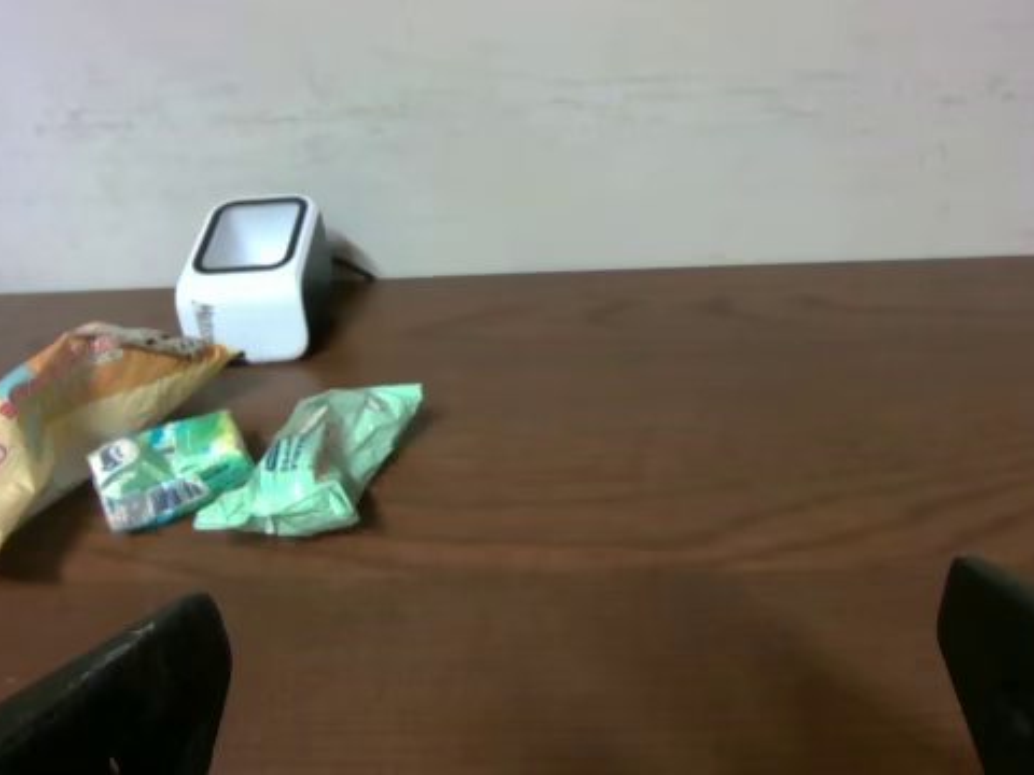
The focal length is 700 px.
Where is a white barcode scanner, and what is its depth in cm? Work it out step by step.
Position in the image: (257, 272)
Edges: (179, 278), (330, 278)
Apparent span = 330 - 179 = 151 px
Real span ≈ 10.3 cm
Distance = focal length × real span / apparent span = 700 × 10.3 / 151 = 47.7 cm
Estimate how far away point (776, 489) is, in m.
0.355
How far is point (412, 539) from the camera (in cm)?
33.9
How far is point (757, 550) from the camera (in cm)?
32.0
